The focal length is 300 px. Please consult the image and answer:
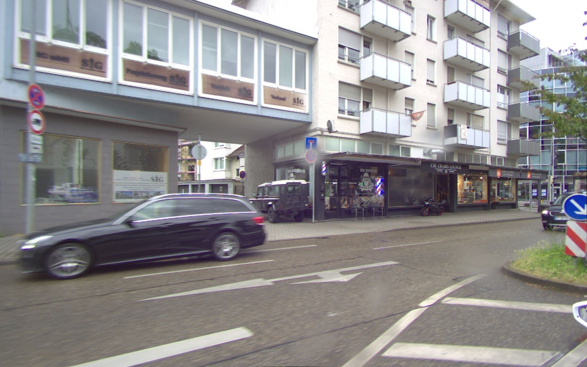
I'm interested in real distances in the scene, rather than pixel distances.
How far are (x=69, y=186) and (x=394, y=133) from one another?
51.3 feet

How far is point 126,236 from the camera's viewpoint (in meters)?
5.89

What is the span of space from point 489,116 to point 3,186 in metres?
29.1

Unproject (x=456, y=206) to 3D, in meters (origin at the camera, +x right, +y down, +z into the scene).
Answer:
(11.95, 1.51, 22.39)

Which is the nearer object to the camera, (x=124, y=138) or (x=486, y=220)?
(x=124, y=138)

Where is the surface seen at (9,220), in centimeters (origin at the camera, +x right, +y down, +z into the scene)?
(-917, 108, 963)

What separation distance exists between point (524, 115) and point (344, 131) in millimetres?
18776

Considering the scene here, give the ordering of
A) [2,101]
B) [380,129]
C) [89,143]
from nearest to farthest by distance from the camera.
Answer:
[2,101]
[89,143]
[380,129]

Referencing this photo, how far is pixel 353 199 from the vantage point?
1662 cm

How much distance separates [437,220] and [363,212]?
3.88 meters

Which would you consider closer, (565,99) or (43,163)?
(565,99)

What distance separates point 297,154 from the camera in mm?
16902

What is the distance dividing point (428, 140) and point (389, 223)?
8900mm

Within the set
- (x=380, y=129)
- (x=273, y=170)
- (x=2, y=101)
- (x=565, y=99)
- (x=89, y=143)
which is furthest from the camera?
(x=273, y=170)

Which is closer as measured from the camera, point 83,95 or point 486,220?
point 83,95

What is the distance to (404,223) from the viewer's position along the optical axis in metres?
13.9

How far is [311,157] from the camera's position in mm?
14790

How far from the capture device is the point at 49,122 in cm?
1039

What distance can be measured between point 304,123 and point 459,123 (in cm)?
1101

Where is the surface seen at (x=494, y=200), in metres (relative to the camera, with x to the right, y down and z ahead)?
(16.55, 1.17, 25.07)

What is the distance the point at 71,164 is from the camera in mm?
12638

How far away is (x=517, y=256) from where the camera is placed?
18.5ft

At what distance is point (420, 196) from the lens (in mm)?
19760
